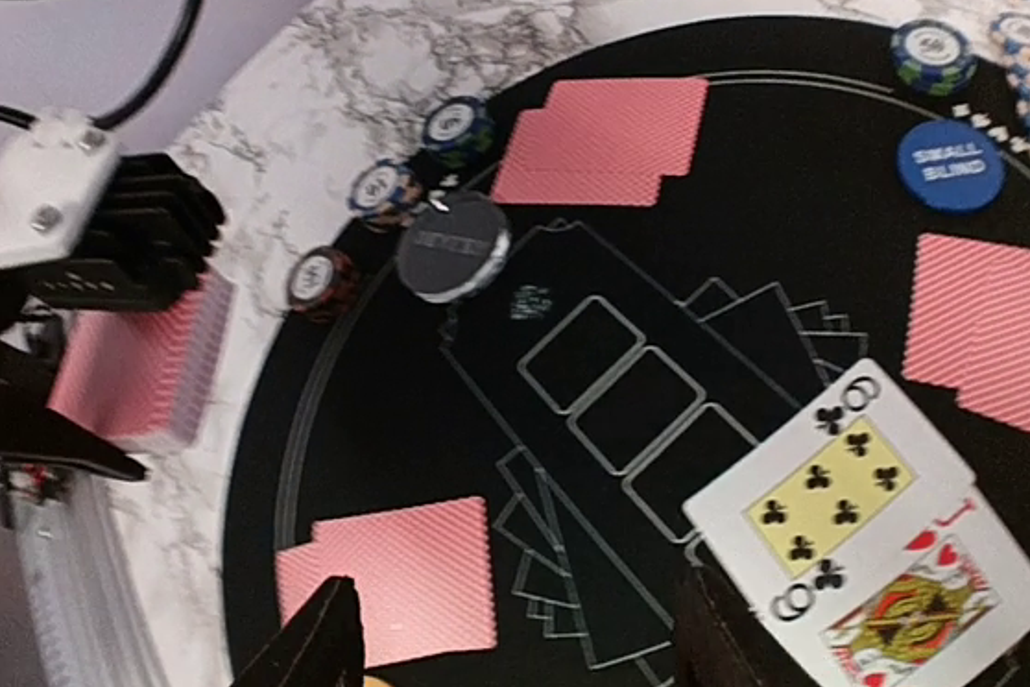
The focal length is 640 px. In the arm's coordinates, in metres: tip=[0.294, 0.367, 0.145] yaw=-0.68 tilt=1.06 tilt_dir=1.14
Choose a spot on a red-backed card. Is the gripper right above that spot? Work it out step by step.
Red-backed card: at (419, 562)
Spot straight below the gripper: (670, 617)
Gap right in the picture ≈ -0.102 m
Gap up in the picture ≈ 0.028 m
Picture right, in the arm's axes = (cos(yaw), sin(yaw)) = (cos(-0.68), sin(-0.68)) = (0.778, -0.629)
Picture up, in the arm's axes = (-sin(yaw), cos(yaw)) = (0.629, 0.778)
Move = gap right * picture right + gap up * picture up = -0.102 * (0.778, -0.629) + 0.028 * (0.629, 0.778) = (-0.062, 0.086) m
New position = tip + move = (0.294, 0.367) + (-0.062, 0.086) = (0.232, 0.453) m
Distance to move = sqrt((-0.062)^2 + 0.086^2) = 0.106 m
Lined up (within 0.02 m)? 0.106 >= 0.02, so no
